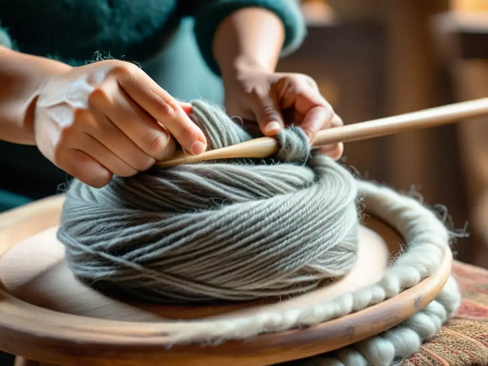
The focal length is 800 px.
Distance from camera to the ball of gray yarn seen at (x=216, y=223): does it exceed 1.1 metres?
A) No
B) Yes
A) No
